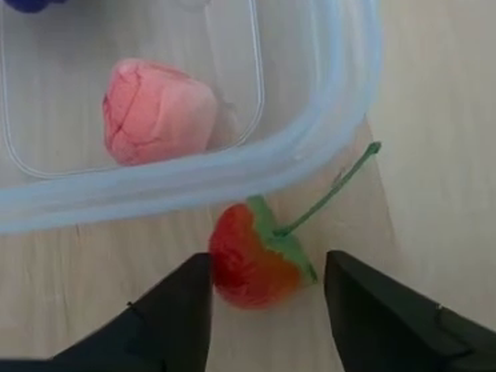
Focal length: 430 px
If the camera were pointing due north, would the small stemmed red fruit near 260,262 be west or east of the green stem near 374,148?
west

If the small stemmed red fruit near 260,262 were slid straight toward the green stem near 374,148, would it move right or left across the image?
right

